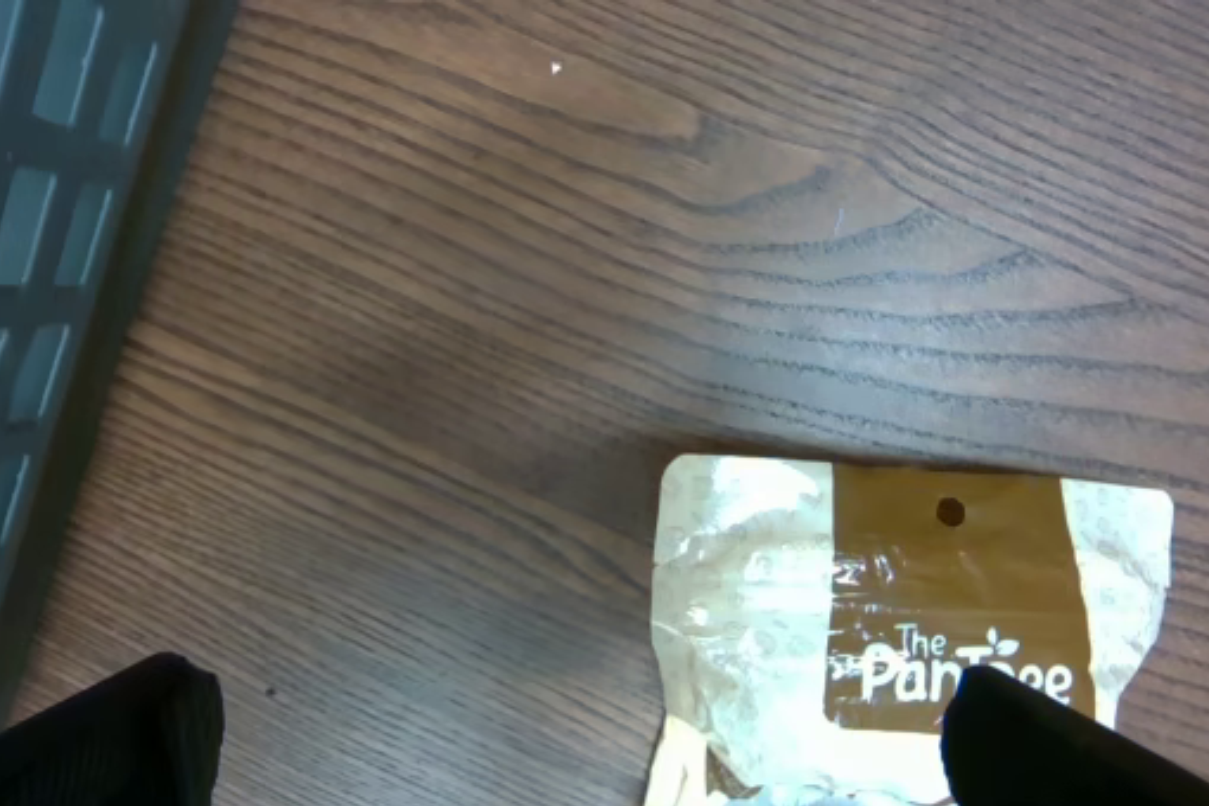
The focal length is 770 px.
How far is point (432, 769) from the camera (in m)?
0.252
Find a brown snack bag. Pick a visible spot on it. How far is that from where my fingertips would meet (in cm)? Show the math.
Where the fingertips would meet: pixel (563, 701), depth ≈ 9.5 cm
Brown snack bag: pixel (856, 579), depth ≈ 18.8 cm
Forward = object depth - fingertip depth = 18.8 - 9.5 = 9.3 cm
Right of the fingertips ≈ 7.1 cm
Down from the fingertips ≈ 0.3 cm
Distance = √(forward² + right² + down²) = √(9.3² + 7.1² + 0.3²) = 11.7 cm
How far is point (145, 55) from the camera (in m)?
0.183
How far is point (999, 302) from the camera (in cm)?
22.0
